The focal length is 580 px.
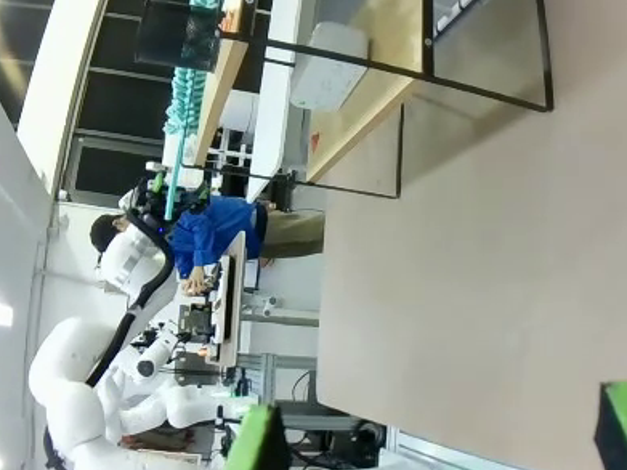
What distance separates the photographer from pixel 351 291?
108.2cm

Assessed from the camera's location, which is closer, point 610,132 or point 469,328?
point 610,132

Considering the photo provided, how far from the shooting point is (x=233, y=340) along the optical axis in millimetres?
2437

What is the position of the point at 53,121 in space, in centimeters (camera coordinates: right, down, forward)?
(-257.1, -111.7, 531.9)

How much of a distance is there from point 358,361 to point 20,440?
480.9 centimetres

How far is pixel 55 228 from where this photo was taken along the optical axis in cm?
536.0

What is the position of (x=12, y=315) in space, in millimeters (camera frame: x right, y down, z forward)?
(-2504, 644, 4379)

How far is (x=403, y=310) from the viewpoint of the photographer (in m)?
0.856

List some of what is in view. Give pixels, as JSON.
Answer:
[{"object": "shelf", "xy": [374, 68]}]

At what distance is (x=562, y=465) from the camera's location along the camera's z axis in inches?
18.54

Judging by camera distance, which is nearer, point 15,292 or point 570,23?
point 570,23

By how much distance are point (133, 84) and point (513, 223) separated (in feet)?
18.335

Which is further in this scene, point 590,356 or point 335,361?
point 335,361

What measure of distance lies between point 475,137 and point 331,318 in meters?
0.595

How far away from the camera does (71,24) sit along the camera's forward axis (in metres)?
5.275

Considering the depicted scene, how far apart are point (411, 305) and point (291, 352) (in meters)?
2.332

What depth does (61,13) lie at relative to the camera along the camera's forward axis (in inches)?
206.10

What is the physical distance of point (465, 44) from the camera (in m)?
0.758
